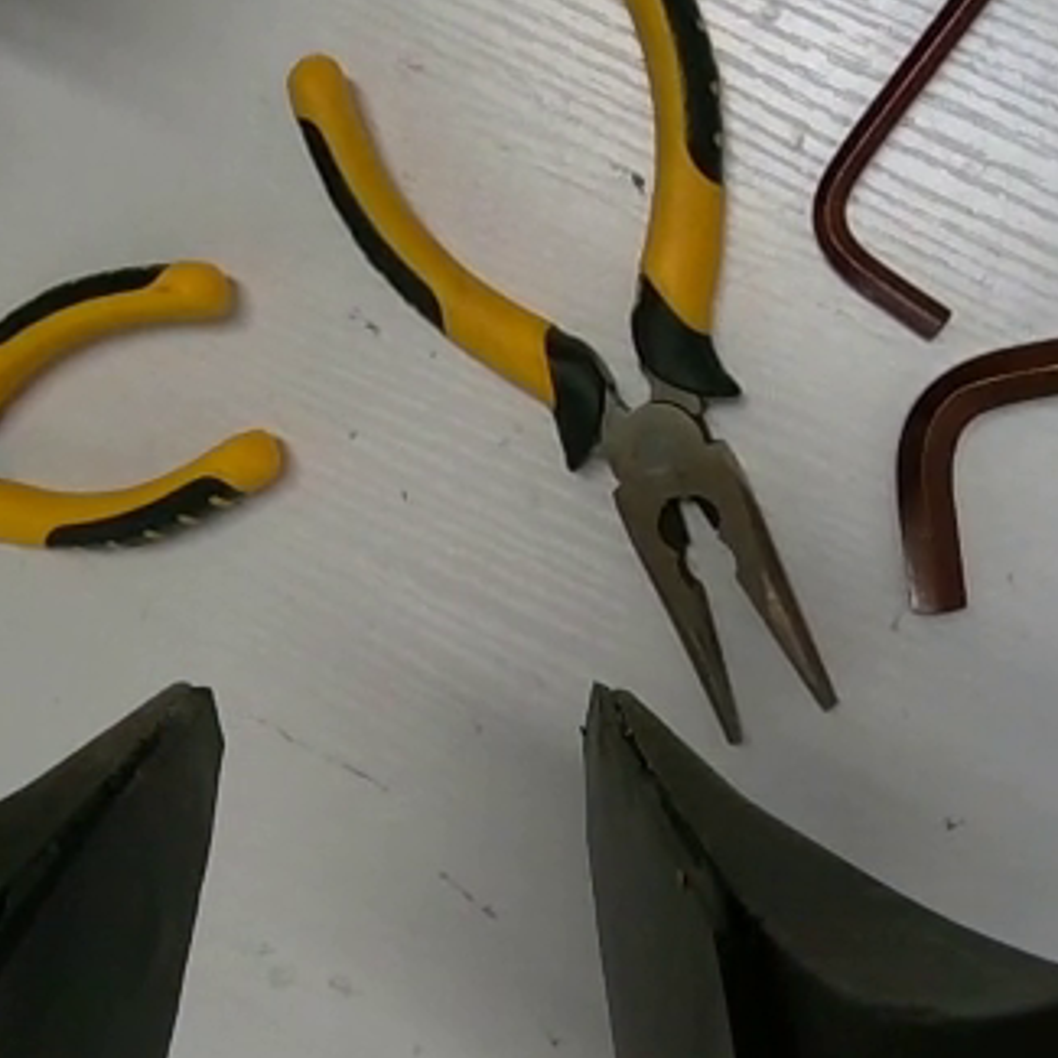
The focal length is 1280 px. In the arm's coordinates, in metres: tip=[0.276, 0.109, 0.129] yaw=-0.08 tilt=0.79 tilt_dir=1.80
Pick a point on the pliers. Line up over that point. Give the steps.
Pliers: at (659, 444)
Spot straight below the gripper: (594, 579)
Error right in the image: about 0.014 m
Error up in the image: about 0.028 m
Image right, in the arm's axes = (cos(yaw), sin(yaw)) = (cos(-0.08), sin(-0.08)) = (0.997, -0.080)
Image up, in the arm's axes = (-sin(yaw), cos(yaw)) = (0.080, 0.997)
Move = error right * image right + error up * image up = 0.014 * (0.997, -0.080) + 0.028 * (0.080, 0.997) = (0.016, 0.027) m
Target = tip + move = (0.276, 0.109) + (0.016, 0.027) = (0.292, 0.136) m
Distance to move = sqrt(0.016^2 + 0.027^2) = 0.031 m
Lined up before moving (within 0.02 m)? 0.031 >= 0.02, so no
